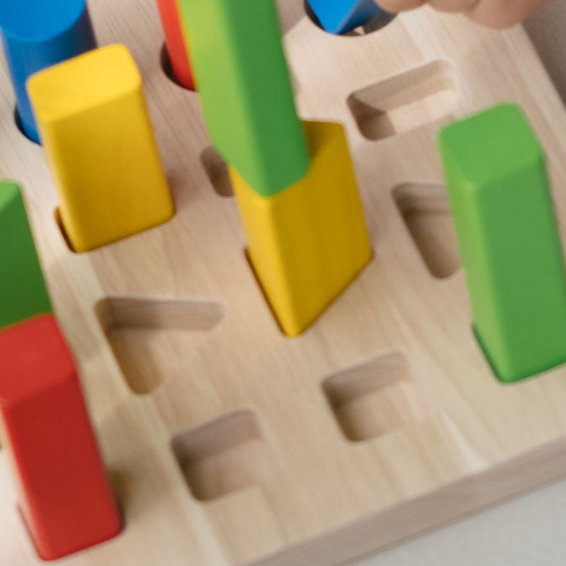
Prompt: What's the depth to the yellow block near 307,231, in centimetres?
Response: 63.3 centimetres

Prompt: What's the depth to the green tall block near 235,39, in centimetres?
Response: 60.0 centimetres

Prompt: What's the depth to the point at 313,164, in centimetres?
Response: 63.1 centimetres

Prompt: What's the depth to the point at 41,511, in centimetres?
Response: 60.5 centimetres

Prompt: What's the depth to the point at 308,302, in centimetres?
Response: 64.3 centimetres

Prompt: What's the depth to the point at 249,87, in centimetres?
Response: 60.8 centimetres

